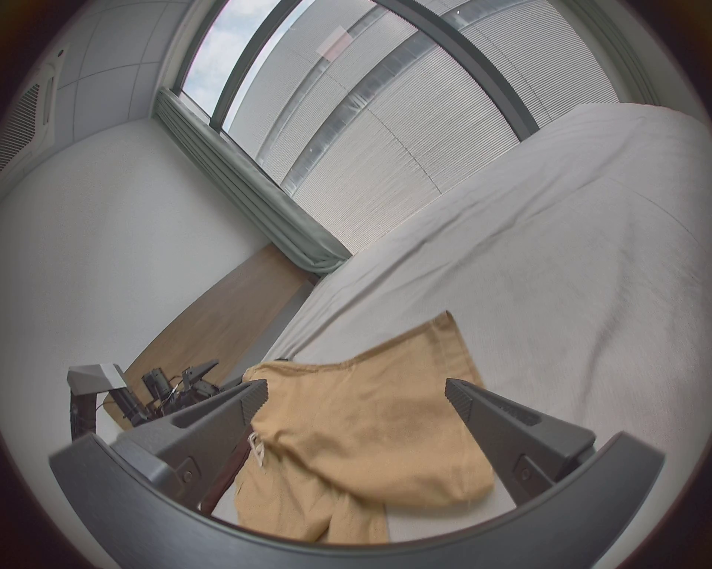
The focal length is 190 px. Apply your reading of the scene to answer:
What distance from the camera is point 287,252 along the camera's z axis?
130.1 cm

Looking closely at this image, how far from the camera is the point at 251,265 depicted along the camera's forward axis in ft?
3.804

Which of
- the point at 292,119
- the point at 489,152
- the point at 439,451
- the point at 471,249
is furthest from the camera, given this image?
the point at 292,119

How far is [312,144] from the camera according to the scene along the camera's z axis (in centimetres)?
99.9

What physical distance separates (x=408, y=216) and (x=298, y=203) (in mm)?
753

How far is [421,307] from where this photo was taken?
0.333 meters

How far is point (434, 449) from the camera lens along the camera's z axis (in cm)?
12.7

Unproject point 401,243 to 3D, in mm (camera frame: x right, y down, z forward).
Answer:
(173, -160, 715)

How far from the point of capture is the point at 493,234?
1.043 feet

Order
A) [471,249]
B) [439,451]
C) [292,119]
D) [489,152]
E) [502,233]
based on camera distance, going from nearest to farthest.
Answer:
[439,451], [502,233], [471,249], [489,152], [292,119]

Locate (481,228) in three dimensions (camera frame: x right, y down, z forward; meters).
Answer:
(0.275, -0.126, 0.366)

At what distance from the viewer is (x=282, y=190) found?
1.211m

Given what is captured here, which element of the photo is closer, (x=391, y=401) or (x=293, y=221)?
(x=391, y=401)

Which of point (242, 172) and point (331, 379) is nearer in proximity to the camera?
point (331, 379)

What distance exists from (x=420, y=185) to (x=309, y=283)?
1007 mm

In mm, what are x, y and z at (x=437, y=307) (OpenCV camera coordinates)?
(134, 37, 301)

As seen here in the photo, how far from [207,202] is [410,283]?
1546 millimetres

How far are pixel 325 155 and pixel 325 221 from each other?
0.431 metres

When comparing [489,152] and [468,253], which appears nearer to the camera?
[468,253]

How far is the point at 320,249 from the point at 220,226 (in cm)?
74.3

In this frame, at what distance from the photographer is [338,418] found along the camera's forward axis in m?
0.220

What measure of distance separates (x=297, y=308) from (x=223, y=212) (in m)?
0.921

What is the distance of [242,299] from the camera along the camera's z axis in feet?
3.370
